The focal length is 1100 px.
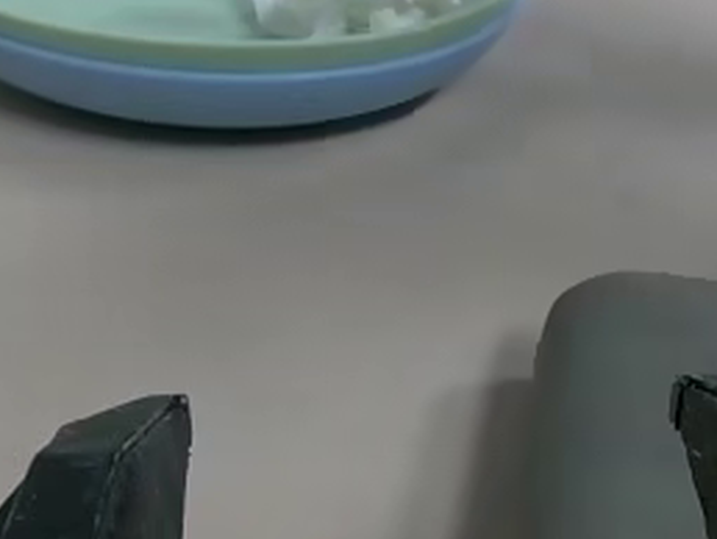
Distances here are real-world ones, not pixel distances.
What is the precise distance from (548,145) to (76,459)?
23.7cm

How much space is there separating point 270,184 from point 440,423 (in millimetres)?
87

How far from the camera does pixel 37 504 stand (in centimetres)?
7.4

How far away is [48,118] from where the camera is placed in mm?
284

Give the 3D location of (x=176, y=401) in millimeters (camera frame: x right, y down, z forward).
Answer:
(-18, 13, 105)

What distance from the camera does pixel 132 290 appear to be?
230 mm

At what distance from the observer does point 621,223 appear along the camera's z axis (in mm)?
273

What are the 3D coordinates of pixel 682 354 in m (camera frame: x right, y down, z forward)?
(0.059, 0.016, 0.202)

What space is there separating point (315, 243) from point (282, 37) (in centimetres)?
10.4

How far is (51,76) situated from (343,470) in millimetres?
131

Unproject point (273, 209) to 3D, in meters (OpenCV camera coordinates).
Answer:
(-0.020, -0.014, 0.261)

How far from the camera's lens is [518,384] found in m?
0.221

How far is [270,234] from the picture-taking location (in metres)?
0.253

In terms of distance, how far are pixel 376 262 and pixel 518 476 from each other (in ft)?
0.217

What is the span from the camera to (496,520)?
19.2cm

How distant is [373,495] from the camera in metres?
0.191

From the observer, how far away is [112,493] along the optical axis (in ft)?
0.245
